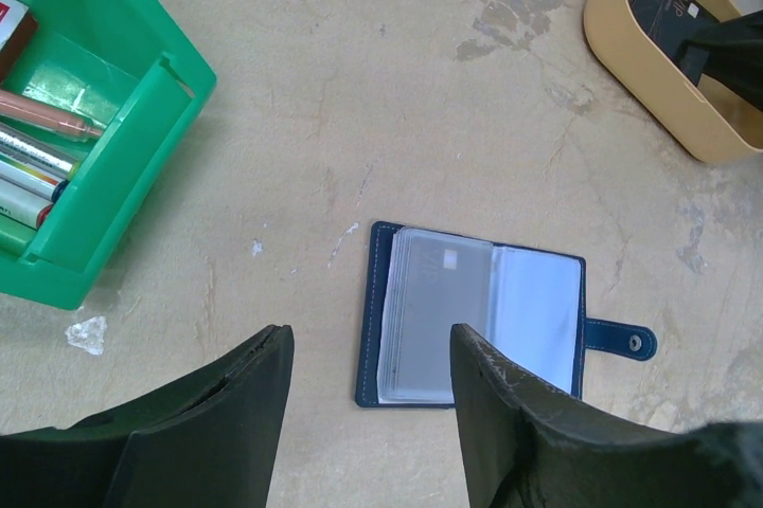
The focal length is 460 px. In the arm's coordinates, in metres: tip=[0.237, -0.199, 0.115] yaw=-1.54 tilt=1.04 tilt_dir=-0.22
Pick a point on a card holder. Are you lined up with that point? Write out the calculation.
Card holder: at (519, 307)
Spot straight below the gripper: (301, 334)
Error right in the picture ≈ 0.133 m
Error up in the picture ≈ 0.018 m
Picture right, in the arm's axes = (cos(yaw), sin(yaw)) = (cos(-1.54), sin(-1.54)) = (0.031, -1.000)
Picture up, in the arm's axes = (-sin(yaw), cos(yaw)) = (1.000, 0.031)
Move = error right × picture right + error up × picture up = 0.133 × (0.031, -1.000) + 0.018 × (1.000, 0.031) = (0.022, -0.132) m
New position = tip + move = (0.237, -0.199) + (0.022, -0.132) = (0.259, -0.331) m
Distance to move = √(0.022² + (-0.132)²) = 0.134 m
Lined up (within 0.02 m)? 0.134 ≥ 0.02, so no
